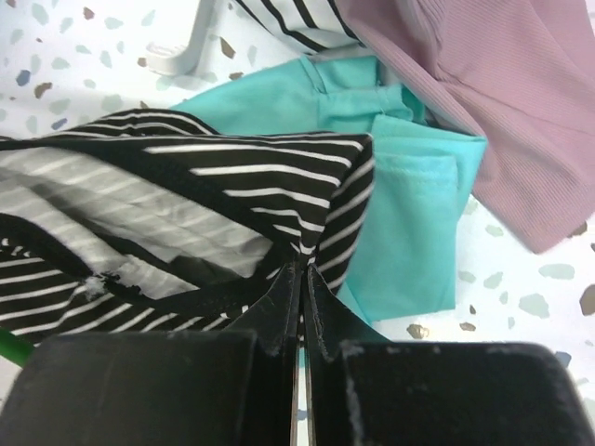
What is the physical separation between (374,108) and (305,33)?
7.0cm

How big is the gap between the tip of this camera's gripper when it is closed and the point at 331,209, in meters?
0.03

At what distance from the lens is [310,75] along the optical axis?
0.24 m

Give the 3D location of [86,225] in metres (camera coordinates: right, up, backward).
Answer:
(-0.104, 0.002, -0.173)

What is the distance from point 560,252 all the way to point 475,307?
0.06 meters

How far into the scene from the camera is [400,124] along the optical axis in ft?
0.70

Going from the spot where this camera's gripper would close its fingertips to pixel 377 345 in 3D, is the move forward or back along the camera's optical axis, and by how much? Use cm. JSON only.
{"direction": "back", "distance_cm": 11.6}

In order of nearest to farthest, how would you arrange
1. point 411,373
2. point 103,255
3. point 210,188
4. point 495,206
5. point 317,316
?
point 411,373 < point 317,316 < point 210,188 < point 103,255 < point 495,206

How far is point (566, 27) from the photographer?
214 millimetres

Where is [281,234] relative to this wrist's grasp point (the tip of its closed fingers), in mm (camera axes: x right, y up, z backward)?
(-9, 15, -4)

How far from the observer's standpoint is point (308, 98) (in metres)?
0.24

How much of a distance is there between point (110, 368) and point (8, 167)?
0.17m

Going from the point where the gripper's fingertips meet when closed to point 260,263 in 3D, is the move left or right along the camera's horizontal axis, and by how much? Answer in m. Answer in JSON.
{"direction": "left", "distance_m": 0.020}

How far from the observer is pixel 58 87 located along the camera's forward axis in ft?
1.00

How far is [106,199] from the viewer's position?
16.4 cm

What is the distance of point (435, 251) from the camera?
0.22 meters

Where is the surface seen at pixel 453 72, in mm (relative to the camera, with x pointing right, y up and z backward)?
(85, 89, -207)

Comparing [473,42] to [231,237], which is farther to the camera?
[473,42]

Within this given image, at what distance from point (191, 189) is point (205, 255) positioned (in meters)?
0.04

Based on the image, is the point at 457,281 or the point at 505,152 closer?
the point at 505,152

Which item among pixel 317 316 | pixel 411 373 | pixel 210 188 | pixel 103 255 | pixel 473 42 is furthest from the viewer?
pixel 473 42

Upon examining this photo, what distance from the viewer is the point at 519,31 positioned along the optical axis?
0.21 metres

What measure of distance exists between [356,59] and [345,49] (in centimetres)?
1.3

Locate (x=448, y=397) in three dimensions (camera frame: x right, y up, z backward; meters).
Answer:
(0.012, -0.014, -0.030)

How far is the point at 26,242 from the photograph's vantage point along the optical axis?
172 mm

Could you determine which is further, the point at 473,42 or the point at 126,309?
the point at 473,42

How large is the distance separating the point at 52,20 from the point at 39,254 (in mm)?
241
